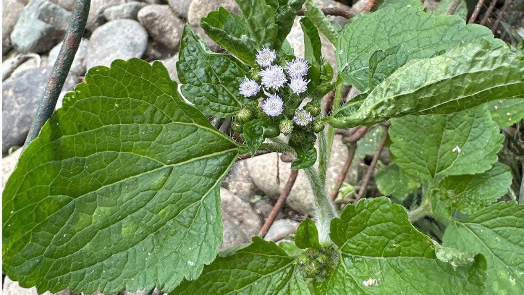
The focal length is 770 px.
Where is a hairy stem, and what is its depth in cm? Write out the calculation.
Pixel: (321, 205)
Endpoints: (312, 167), (328, 241)
Span in the image = sqrt((328 - 312)**2 + (241 - 167)**2) = 76 px
True span ~ 3.3 cm
Distance = focal length * true span / span in the image = 770 * 3.3 / 76 = 33.4 cm
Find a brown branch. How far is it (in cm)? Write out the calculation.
Pixel: (373, 163)
Endpoints: (355, 203), (388, 123)
Span in the image = sqrt((388 - 355)**2 + (203 - 123)**2) = 87 px
True span ~ 4.7 cm
Distance = focal length * true span / span in the image = 770 * 4.7 / 87 = 41.6 cm
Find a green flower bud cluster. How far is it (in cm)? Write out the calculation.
Pixel: (278, 96)
Endpoints: (256, 60), (312, 140)
Span in the image = sqrt((312 - 256)**2 + (140 - 60)**2) = 98 px
True span ~ 3.7 cm
Distance = focal length * true span / span in the image = 770 * 3.7 / 98 = 29.1 cm
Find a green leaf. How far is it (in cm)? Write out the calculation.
Pixel: (393, 255)
Endpoints: (330, 233), (483, 287)
Span in the image = sqrt((483 - 330)**2 + (287 - 233)**2) = 162 px
True span ~ 6.3 cm
Distance = focal length * true span / span in the image = 770 * 6.3 / 162 = 29.9 cm
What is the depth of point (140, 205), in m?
0.30
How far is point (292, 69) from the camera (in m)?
0.29
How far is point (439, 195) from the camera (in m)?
0.38
